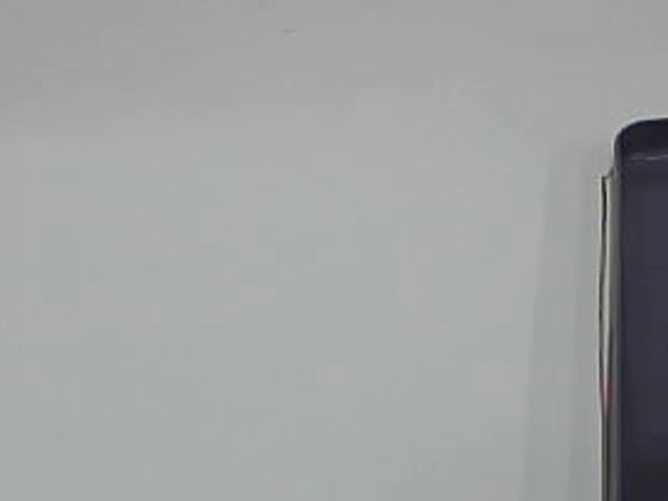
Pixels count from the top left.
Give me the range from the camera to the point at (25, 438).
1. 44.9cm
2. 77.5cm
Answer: 1
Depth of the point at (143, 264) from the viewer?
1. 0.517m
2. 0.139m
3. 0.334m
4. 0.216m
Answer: 1
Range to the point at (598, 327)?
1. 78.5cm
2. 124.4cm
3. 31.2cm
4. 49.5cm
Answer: 4
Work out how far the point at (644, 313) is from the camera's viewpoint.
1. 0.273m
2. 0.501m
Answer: 2
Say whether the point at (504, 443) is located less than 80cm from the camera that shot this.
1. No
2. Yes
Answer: 2
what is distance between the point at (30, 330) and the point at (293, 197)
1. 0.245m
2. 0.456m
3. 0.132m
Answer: 3
